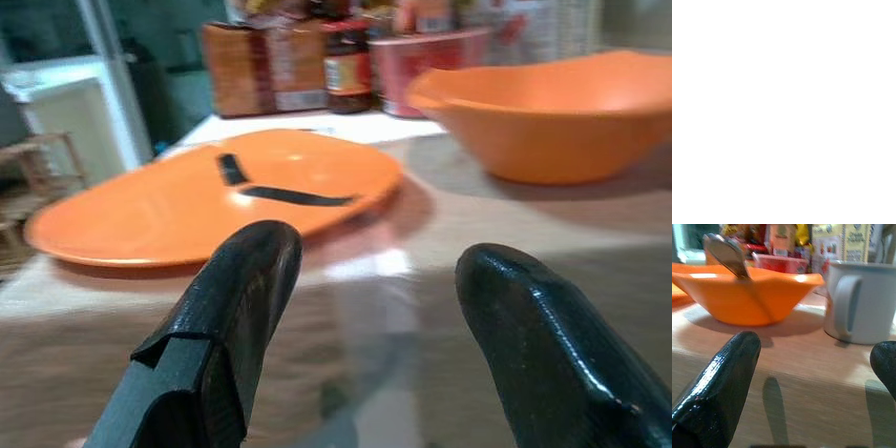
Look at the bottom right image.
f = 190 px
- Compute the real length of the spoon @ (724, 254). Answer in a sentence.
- The maximum extent of the spoon @ (724, 254) is roughly 1.3 in.
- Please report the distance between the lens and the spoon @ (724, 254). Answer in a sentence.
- In camera coordinates, the spoon @ (724, 254) has a depth of 4.6 in.
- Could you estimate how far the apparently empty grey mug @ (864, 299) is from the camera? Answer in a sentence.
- The scene depth at the apparently empty grey mug @ (864, 299) is 6.8 in.
